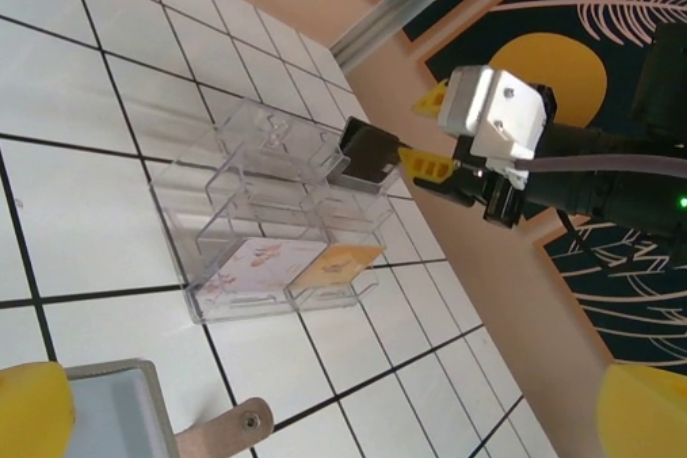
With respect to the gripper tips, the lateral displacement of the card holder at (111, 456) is 96 mm left.
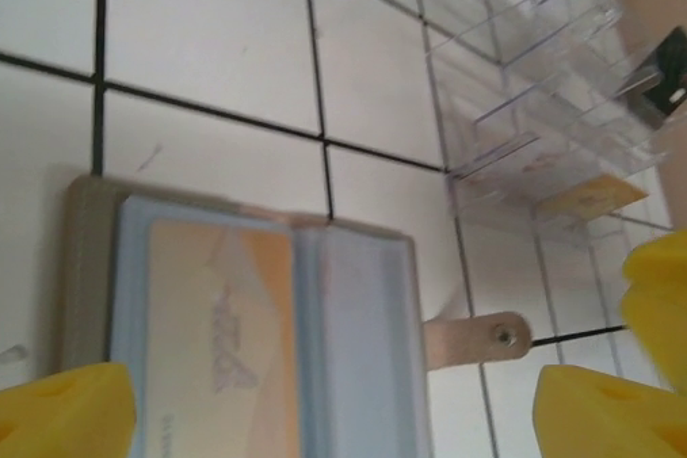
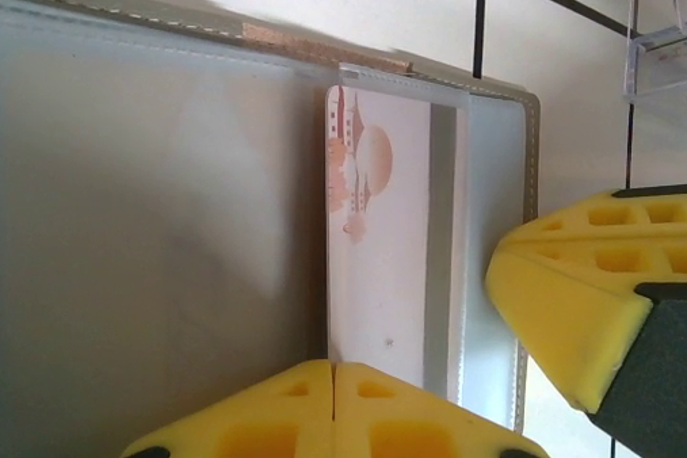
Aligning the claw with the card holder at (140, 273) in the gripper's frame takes 32 mm left and 22 mm up.
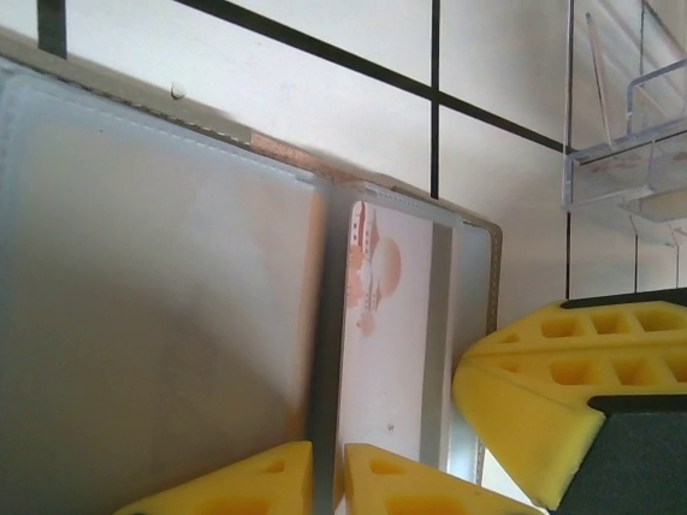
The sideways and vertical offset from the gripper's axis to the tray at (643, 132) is 121 mm right and 47 mm up.
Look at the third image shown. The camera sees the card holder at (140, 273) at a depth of 87 mm.
